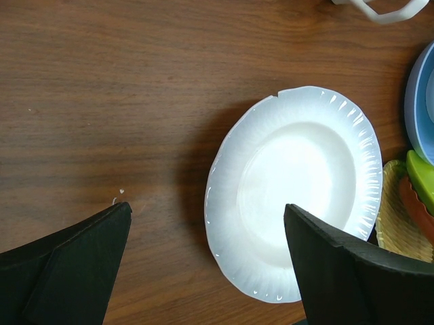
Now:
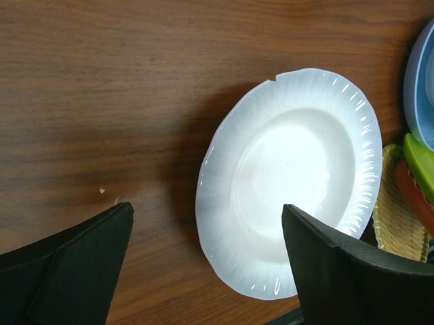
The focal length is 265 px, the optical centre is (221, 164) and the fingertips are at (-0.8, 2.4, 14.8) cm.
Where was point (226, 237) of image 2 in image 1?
[233, 239]
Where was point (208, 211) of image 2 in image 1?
[216, 213]
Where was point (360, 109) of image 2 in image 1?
[358, 124]
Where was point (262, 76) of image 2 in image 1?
[267, 93]
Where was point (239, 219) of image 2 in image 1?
[245, 224]
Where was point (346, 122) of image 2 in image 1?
[345, 135]
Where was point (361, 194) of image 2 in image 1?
[364, 205]
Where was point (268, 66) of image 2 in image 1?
[273, 85]
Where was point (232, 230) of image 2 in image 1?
[239, 233]
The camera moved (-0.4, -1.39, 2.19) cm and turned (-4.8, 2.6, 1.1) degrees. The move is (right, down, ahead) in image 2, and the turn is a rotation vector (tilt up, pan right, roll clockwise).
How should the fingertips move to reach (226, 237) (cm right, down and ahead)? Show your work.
Same point in image 1: (233, 239)
Lens distortion: small
Without the rotation = (233, 239) rotated by (4.8, -2.6, -1.1) degrees = (222, 215)
Disparity in y = 215 − 237 = -22 px
Pixels from centre = 215 − 164 = 51 px
Depth = (focal length × move down − pixels from centre × move ahead) / disparity = (265 × (-1.39) − 51 × 2.19) / (-22) = (-368.35 − 111.69) / (-22) = -480.04 / (-22) = 21.8 cm
Right of the camera = (x − centre x) × depth / focal length = (226 − 221) × 21.8 / 265 = 0.4 cm
Down from the camera = (y − centre y) × depth / focal length = (237 − 164) × 21.8 / 265 = 6.0 cm
Offset = (right, down, depth) − fingertips = (0.4, 6.0, 21.8) − (-0.8, 2.4, 14.8) = (1.2, 3.6, 7.0) cm
Between the fingers? no
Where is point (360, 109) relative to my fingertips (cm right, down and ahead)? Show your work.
Same point in image 1: (358, 124)
Lens distortion: small
Without the rotation = (358, 124) rotated by (4.8, -2.6, -1.1) degrees = (344, 100)
Disparity in x = 344 − 360 = -16 px
Pixels from centre = 344 − 221 = 123 px
Depth = (focal length × move right − pixels from centre × move ahead) / disparity = (265 × (-0.4) − 123 × 2.19) / (-16) = (-106 − 269.37) / (-16) = -375.37 / (-16) = 23.5 cm
Right of the camera = (x − centre x) × depth / focal length = (360 − 221) × 23.5 / 265 = 12.3 cm
Down from the camera = (y − centre y) × depth / focal length = (109 − 164) × 23.5 / 265 = -4.9 cm
Offset = (right, down, depth) − fingertips = (12.3, -4.9, 23.5) − (-0.8, 2.4, 14.8) = (13.1, -7.3, 8.7) cm
Between the fingers? no
